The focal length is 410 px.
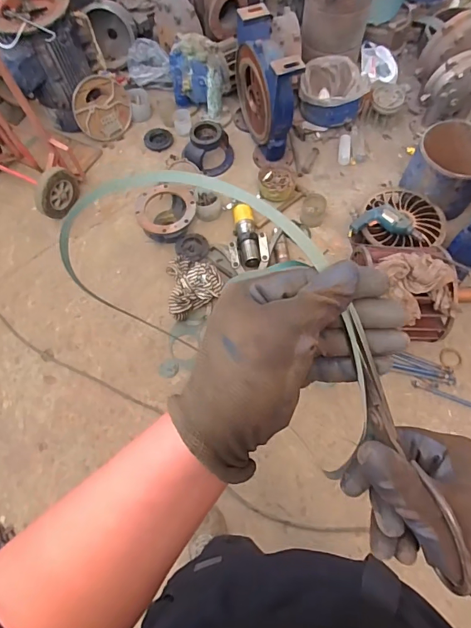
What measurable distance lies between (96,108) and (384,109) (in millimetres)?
1367

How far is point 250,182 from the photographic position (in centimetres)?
185.1

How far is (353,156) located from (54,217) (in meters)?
1.379

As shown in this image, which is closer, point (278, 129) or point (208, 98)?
point (278, 129)

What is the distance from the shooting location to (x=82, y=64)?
187.2 cm

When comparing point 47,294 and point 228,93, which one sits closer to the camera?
point 47,294

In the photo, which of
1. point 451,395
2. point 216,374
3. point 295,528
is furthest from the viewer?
point 451,395

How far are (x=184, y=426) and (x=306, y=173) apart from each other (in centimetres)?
183.2

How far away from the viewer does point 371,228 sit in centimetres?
159.7

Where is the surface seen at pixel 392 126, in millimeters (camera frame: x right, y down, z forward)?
(772, -921, 2017)

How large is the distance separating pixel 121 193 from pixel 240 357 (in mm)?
1761

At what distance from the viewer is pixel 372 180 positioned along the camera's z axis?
6.101 ft

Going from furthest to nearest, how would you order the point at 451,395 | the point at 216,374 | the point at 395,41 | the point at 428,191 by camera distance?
the point at 395,41 → the point at 428,191 → the point at 451,395 → the point at 216,374

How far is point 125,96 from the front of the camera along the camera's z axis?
203.0 centimetres

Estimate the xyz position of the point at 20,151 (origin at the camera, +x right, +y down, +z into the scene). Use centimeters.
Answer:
(-102.0, -77.4, 191.4)

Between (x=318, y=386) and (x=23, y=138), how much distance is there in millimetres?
1722

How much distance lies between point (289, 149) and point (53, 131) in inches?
46.11

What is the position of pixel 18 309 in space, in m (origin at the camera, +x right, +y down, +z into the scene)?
(-0.877, -0.017, 1.648)

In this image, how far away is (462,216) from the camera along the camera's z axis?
1731 millimetres

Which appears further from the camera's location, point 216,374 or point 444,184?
point 444,184

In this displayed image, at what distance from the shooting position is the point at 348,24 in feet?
6.110

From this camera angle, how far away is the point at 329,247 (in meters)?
1.768

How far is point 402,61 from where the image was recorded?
2.196 m
